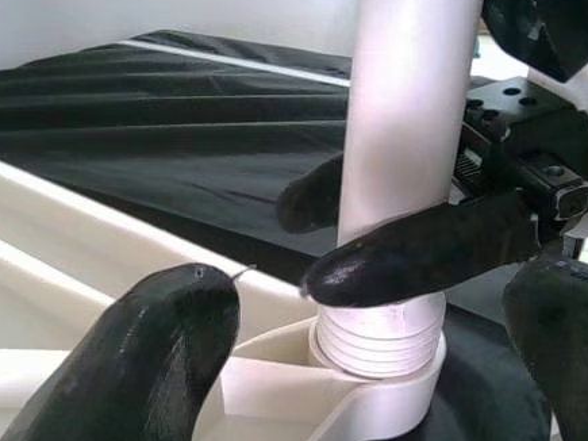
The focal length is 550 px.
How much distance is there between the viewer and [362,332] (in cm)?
23.0

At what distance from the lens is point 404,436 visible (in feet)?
0.902

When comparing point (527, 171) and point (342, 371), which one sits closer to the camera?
point (527, 171)

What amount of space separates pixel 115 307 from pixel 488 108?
0.146 metres

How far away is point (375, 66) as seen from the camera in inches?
6.68

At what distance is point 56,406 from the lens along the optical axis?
6.1 cm

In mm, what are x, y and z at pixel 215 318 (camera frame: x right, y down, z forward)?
(-13, 16, 89)

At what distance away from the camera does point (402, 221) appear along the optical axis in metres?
0.168

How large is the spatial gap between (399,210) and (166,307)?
0.114m

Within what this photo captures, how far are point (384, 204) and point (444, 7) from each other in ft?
0.198

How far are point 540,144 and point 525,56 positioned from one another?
0.027 metres

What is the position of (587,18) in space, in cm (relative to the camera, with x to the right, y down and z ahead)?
(8.1, -5.6, 15.1)

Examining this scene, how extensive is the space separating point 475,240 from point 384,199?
32 millimetres

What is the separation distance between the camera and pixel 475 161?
0.185 metres

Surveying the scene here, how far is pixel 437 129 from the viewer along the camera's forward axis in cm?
17.0

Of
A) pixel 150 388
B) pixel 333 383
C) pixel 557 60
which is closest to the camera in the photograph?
pixel 150 388

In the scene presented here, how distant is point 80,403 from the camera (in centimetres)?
6.0

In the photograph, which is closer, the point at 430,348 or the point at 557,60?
the point at 557,60

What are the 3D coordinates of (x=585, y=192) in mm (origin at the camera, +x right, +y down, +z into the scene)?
(88, -8, 161)

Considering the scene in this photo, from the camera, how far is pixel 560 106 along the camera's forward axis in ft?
0.576

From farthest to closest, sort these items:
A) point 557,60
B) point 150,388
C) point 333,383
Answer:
point 333,383 → point 557,60 → point 150,388

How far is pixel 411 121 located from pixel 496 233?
42 millimetres
